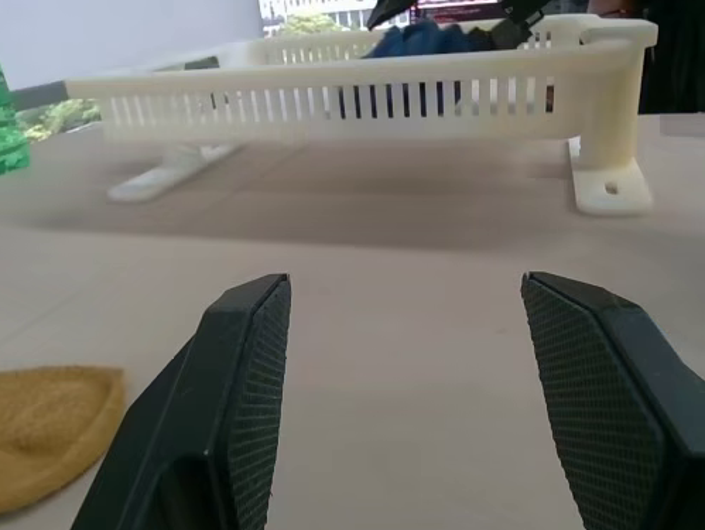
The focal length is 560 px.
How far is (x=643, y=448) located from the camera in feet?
0.207

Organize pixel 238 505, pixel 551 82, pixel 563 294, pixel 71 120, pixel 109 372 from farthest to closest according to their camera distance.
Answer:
pixel 71 120 > pixel 551 82 > pixel 109 372 > pixel 563 294 > pixel 238 505

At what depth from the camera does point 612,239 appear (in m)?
0.297

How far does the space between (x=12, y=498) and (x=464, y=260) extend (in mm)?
218

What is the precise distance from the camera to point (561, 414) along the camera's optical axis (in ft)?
0.286

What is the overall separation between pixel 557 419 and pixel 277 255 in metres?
0.250

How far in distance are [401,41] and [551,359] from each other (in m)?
0.300

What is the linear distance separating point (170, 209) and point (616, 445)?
384mm

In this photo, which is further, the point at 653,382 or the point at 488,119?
the point at 488,119

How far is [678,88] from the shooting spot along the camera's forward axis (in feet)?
2.758

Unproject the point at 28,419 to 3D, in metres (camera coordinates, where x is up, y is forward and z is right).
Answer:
(-0.055, 0.197, -0.115)

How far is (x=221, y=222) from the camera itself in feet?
1.247

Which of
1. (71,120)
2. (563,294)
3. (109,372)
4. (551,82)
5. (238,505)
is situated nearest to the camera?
(238,505)

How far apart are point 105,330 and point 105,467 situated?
0.220 metres

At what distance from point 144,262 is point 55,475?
0.172 m

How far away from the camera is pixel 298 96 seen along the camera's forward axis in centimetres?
31.8

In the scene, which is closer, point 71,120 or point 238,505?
point 238,505

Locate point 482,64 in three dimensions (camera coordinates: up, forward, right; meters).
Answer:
(0.102, 0.278, 0.066)

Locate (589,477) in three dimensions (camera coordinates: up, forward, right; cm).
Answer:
(-2.9, 7.6, 3.3)

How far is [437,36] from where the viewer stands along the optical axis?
34.0 centimetres

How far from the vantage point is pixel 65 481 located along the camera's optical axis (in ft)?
0.580

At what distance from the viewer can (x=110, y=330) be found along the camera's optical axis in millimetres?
261

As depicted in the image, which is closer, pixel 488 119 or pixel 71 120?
pixel 488 119
